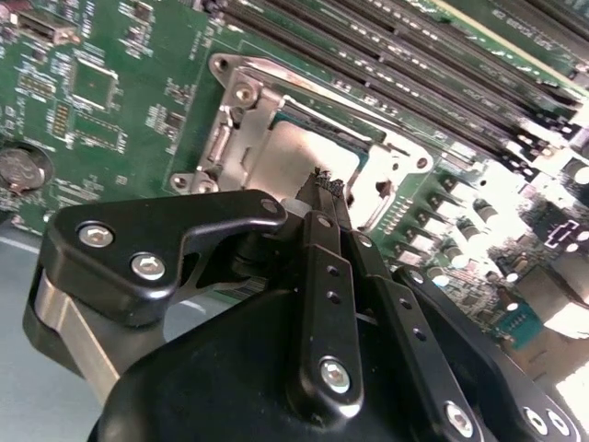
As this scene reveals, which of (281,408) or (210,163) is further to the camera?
(210,163)

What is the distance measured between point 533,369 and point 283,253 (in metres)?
0.175

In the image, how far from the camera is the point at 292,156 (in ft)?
0.498

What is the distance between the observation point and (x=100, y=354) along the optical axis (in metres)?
0.064

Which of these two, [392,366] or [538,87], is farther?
[538,87]

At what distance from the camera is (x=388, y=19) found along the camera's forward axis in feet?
0.423

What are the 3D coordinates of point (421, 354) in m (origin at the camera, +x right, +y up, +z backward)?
(0.027, -0.029, -0.077)

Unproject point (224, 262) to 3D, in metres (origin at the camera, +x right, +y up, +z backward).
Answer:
(-0.021, -0.013, -0.108)

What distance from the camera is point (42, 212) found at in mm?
178

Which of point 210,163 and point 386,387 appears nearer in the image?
point 386,387

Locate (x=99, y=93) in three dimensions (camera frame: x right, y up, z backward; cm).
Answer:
(-7.9, 5.1, -14.8)

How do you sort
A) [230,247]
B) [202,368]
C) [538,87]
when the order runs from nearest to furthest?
1. [202,368]
2. [230,247]
3. [538,87]

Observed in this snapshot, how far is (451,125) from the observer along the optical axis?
0.151m

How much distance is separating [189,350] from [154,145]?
11.9cm

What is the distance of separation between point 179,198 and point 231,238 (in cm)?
2.0

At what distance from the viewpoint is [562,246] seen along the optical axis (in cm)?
17.3

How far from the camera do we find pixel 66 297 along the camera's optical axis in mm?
70

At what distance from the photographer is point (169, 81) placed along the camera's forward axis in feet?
0.476

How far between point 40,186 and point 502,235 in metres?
0.224

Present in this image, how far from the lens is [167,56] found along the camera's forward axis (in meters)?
0.140

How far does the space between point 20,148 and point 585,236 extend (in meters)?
0.257

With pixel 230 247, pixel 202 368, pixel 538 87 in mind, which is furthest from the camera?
pixel 538 87

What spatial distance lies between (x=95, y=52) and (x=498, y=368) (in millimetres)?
171
